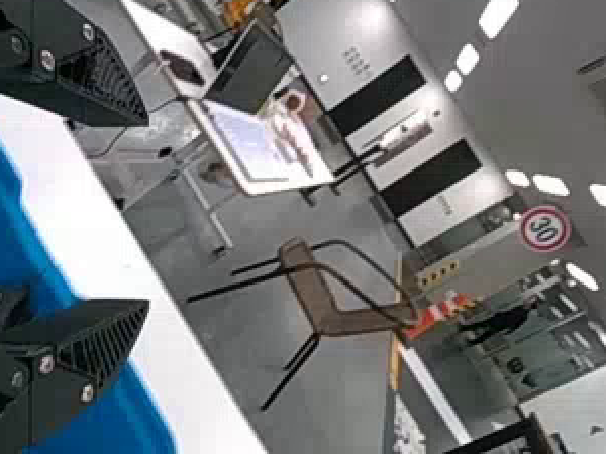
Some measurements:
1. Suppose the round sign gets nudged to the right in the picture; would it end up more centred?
No
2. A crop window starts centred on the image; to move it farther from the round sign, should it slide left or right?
Left
